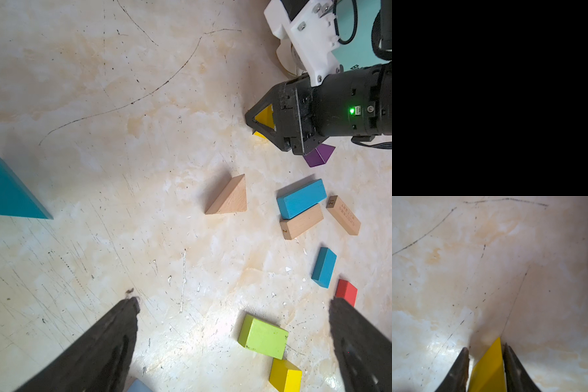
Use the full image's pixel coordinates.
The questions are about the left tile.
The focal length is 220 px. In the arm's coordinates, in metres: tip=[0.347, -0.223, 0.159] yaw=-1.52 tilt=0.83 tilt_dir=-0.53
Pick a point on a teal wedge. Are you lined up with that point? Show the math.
Teal wedge: at (1, 190)
Where the gripper would land if it went straight down: (154, 268)
Error right in the image ≈ -0.110 m
Error up in the image ≈ 0.058 m
Image right, in the arm's axes = (cos(yaw), sin(yaw)) = (cos(-1.52), sin(-1.52)) = (0.051, -0.999)
Image up, in the arm's axes = (-sin(yaw), cos(yaw)) = (0.999, 0.051)
Move = error right · image right + error up · image up = -0.110 · (0.051, -0.999) + 0.058 · (0.999, 0.051) = (0.052, 0.113) m
Target = tip + move = (0.347, -0.223) + (0.052, 0.113) = (0.399, -0.110) m
Length of the move = √(0.052² + 0.113²) = 0.124 m
Lined up (within 0.02 m)? 0.124 ≥ 0.02, so no
